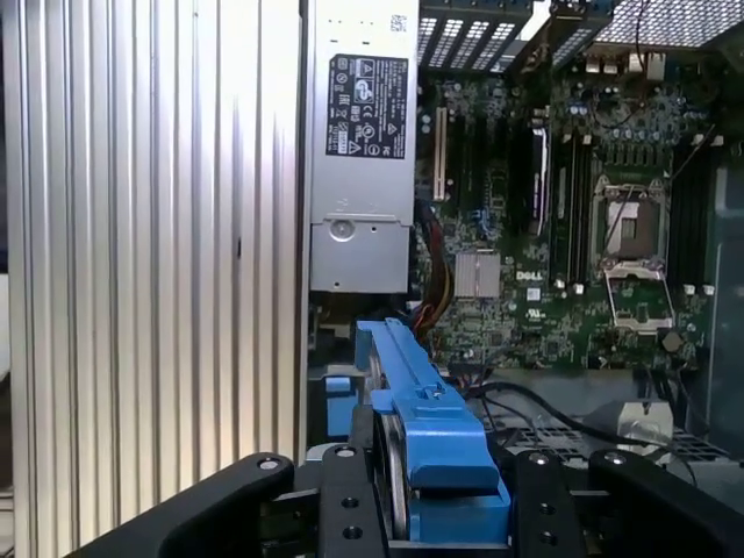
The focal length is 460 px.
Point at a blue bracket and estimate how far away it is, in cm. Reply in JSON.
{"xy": [448, 456], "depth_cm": 10.2}
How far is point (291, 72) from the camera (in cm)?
46.7
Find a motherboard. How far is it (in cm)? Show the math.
Location: (572, 204)
Opposite edges: (569, 71), (569, 367)
Apparent span = 367 - 71 = 296 px
Real span ≈ 29.8 cm
Distance = focal length · real span / apparent span = 460 · 29.8 / 296 = 46.3 cm
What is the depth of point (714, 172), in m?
0.467
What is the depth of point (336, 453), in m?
0.110
